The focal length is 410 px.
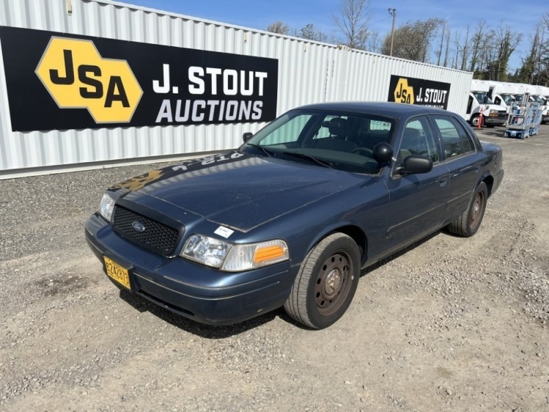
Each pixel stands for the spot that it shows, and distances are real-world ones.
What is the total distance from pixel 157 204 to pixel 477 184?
3.99 meters

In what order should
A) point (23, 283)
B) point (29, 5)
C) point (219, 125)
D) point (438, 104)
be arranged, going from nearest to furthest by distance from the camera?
point (23, 283) < point (29, 5) < point (219, 125) < point (438, 104)

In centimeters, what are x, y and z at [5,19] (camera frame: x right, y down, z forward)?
(-405, -281, 615)

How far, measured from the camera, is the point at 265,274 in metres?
2.54

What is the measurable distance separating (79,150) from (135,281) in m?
5.60

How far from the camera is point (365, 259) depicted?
341cm

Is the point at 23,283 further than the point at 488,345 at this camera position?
Yes

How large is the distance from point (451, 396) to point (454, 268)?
6.86 ft

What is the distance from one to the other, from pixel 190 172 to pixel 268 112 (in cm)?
706

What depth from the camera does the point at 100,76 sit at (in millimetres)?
7348

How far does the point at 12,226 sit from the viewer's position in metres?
4.88

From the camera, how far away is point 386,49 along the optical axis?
174 ft

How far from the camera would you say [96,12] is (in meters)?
7.03

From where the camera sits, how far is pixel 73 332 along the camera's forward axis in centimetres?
294

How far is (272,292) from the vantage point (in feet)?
8.64

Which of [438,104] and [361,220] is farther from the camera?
[438,104]

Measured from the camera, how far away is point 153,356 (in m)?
2.73

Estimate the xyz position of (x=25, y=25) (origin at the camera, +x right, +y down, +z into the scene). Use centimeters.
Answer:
(-387, -280, 635)

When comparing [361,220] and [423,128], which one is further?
[423,128]

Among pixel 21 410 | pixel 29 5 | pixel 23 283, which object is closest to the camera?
pixel 21 410

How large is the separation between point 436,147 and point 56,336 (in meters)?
3.82

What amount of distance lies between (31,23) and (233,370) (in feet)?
21.3

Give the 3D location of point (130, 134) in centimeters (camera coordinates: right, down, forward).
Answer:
(-284, -141, 802)
